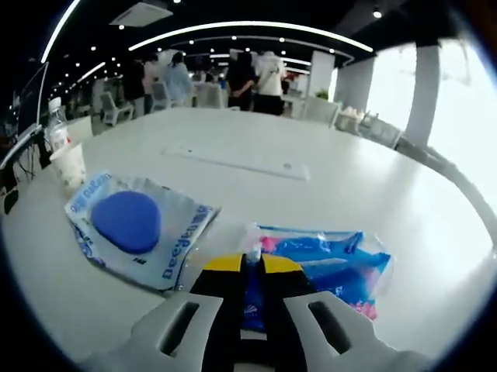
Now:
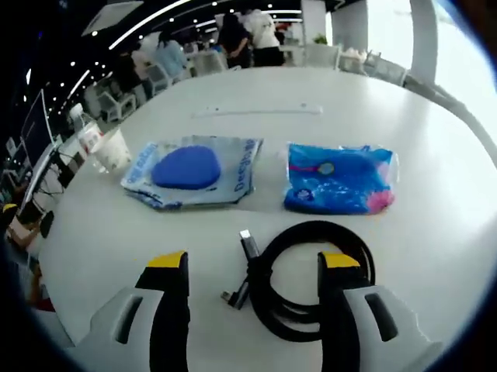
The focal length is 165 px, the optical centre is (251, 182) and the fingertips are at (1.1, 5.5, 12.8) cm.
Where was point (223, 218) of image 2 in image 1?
[147, 307]
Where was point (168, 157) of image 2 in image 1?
[113, 198]
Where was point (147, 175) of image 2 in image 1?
[89, 209]
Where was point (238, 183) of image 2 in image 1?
[168, 268]
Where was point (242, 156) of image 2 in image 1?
[185, 231]
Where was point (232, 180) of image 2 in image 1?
[163, 261]
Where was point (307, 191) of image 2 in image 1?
[255, 307]
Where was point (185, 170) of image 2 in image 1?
[122, 223]
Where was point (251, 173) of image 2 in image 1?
[185, 261]
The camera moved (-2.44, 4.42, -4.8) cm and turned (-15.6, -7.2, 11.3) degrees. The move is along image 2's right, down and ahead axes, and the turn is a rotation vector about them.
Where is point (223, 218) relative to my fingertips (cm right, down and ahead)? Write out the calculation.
In image 1: (147, 307)
Lens distortion: too large to triangulate
Depth by eye: about 16.3 cm
Right of the camera: about -2.9 cm
Down from the camera: about 3.7 cm
Offset = (right, down, depth) - fingertips = (-2.9, 3.7, 16.3) - (1.1, 5.5, 12.8) = (-4.0, -1.8, 3.5) cm
Between the fingers? no
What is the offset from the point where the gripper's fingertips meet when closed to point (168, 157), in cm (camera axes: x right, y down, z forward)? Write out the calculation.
In image 1: (113, 198)
Lens distortion: too large to triangulate
Depth by eye: about 22.4 cm
Right of the camera: about -12.5 cm
Down from the camera: about -3.8 cm
Offset = (right, down, depth) - fingertips = (-12.5, -3.8, 22.4) - (1.1, 5.5, 12.8) = (-13.6, -9.3, 9.6) cm
Between the fingers? no
